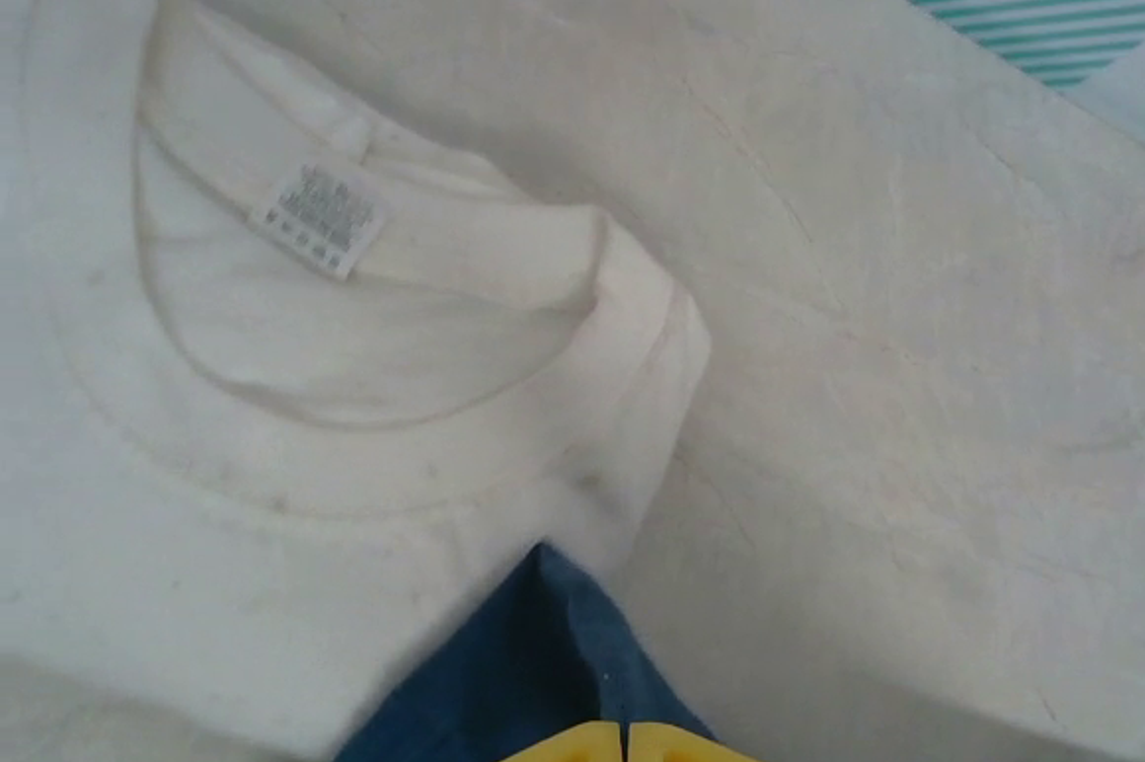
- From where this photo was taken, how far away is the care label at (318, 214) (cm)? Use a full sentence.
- The care label at (318, 214) is at a depth of 20.0 centimeters.
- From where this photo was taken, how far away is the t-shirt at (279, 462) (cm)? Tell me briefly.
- The t-shirt at (279, 462) is at a depth of 19.0 centimeters.
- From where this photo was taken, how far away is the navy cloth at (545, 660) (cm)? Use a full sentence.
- The navy cloth at (545, 660) is at a depth of 21.5 centimeters.
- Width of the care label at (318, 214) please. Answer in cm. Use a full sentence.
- To fit around the care label at (318, 214), the fingers should spread 2.8 centimeters.
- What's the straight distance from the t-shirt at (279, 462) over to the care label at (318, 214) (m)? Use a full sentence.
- The actual distance between the t-shirt at (279, 462) and the care label at (318, 214) is close to 0.066 meters.
